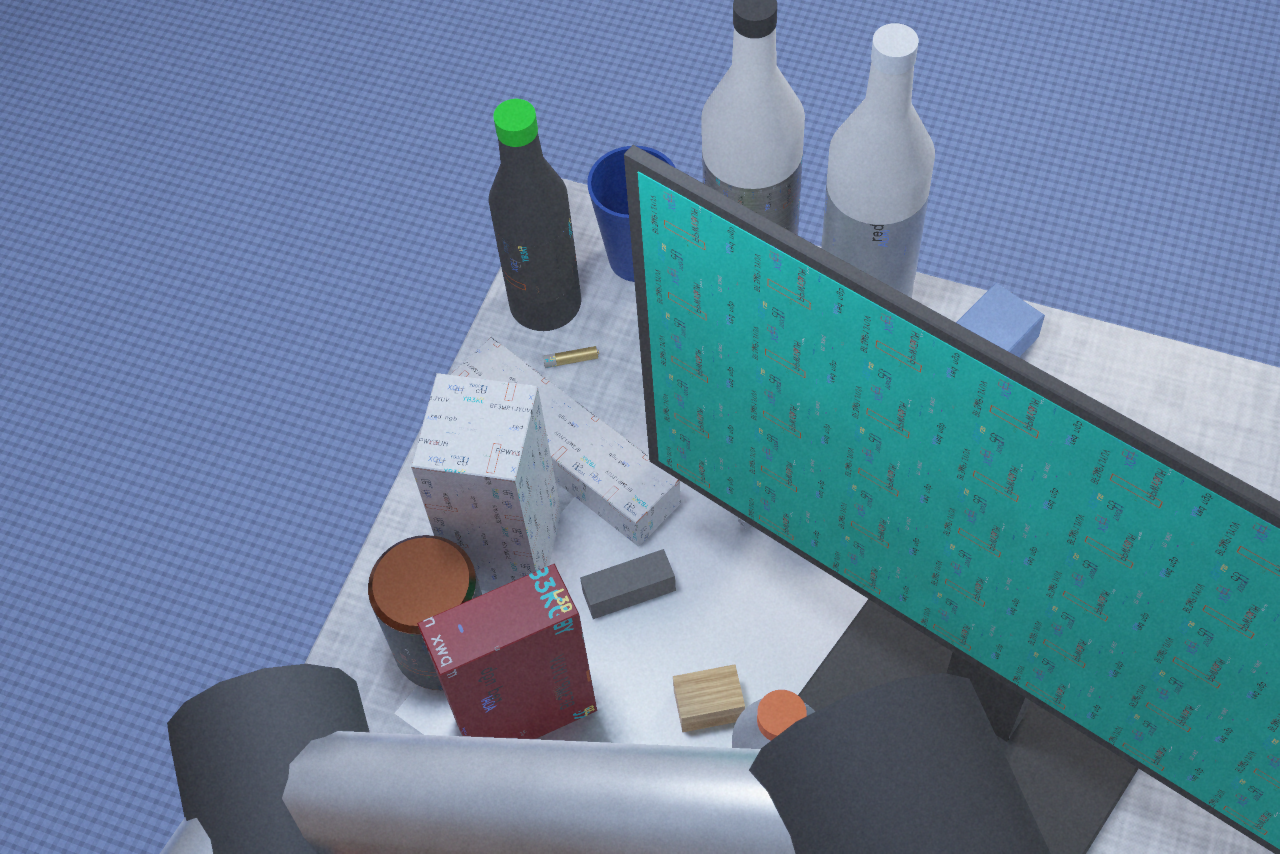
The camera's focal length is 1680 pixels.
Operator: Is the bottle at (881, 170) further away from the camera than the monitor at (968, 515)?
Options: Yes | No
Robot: Yes
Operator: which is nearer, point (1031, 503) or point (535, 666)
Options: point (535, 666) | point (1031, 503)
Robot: point (1031, 503)
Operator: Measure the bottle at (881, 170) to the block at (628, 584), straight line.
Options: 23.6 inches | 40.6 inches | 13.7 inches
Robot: 13.7 inches
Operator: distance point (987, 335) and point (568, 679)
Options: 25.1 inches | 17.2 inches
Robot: 17.2 inches
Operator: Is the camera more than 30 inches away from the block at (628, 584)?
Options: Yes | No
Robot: Yes
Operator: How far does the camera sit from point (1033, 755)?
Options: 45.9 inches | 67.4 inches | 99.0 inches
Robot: 45.9 inches
